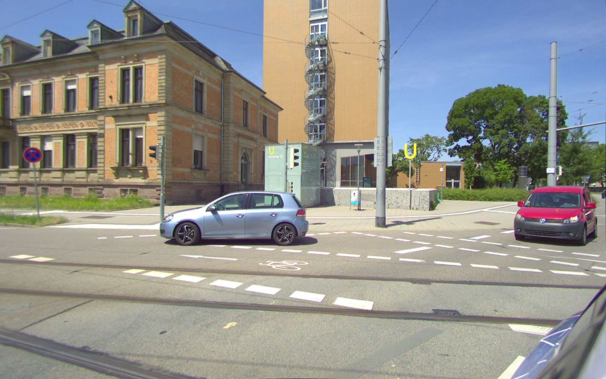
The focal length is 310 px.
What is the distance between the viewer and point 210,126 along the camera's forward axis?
25892mm

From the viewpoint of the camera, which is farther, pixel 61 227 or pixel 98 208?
pixel 98 208

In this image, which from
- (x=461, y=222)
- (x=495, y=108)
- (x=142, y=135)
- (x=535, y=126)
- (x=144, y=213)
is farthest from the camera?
(x=495, y=108)

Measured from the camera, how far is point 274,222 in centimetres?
847

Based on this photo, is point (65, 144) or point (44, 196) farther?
point (65, 144)

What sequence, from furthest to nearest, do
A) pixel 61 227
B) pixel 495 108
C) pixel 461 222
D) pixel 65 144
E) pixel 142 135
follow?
pixel 495 108, pixel 65 144, pixel 142 135, pixel 461 222, pixel 61 227

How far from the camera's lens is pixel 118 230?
453 inches

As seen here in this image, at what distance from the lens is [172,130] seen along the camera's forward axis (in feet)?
70.8

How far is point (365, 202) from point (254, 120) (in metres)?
15.1

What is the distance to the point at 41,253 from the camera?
6936mm

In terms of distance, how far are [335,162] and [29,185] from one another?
3421cm

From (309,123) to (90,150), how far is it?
2702cm

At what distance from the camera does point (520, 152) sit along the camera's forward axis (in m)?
51.3

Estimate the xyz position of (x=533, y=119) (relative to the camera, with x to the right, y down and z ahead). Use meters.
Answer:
(42.19, -11.45, 56.23)

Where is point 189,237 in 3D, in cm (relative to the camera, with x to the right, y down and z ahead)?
(-285, 128, 816)

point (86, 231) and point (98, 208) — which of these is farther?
point (98, 208)

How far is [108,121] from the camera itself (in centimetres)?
2234

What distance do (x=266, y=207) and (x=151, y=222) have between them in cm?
643

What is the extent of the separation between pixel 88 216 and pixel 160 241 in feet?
28.5

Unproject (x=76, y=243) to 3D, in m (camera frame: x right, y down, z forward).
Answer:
(-5.95, 1.48, 8.39)

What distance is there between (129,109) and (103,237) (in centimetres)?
1471

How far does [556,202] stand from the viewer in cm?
1174

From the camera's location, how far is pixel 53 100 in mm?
25215
